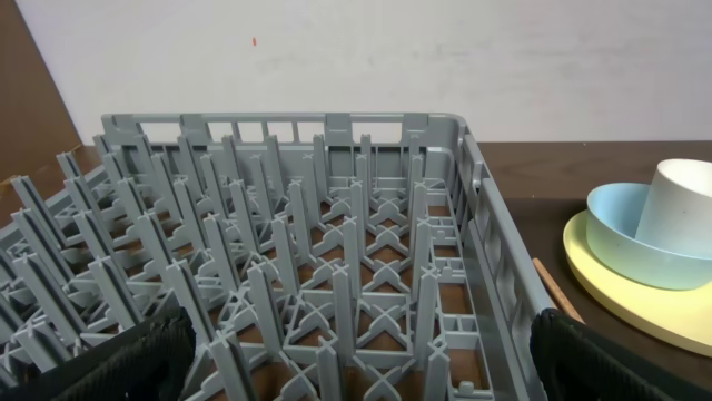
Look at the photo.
In the image, the sideways direction away from the cup at [673, 230] for the gripper is left.
Horizontally in the image, the dish rack at [329, 245] is, relative to the cup at [673, 230], to the left.
